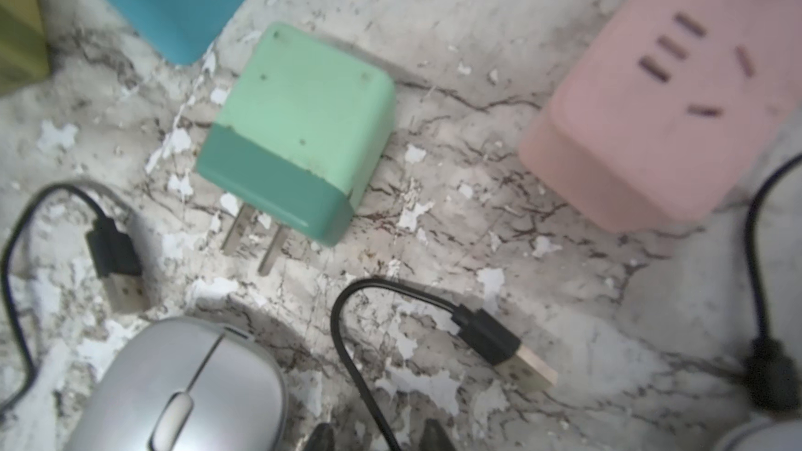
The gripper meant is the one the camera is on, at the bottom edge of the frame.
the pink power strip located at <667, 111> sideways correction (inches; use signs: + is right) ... +2.8
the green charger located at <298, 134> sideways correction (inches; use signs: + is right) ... -0.8
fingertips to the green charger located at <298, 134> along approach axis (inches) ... 1.0
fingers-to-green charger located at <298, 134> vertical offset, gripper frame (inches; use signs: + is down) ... -3.2
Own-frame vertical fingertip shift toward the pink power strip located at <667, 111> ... up
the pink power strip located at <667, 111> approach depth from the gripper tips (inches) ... 0.8
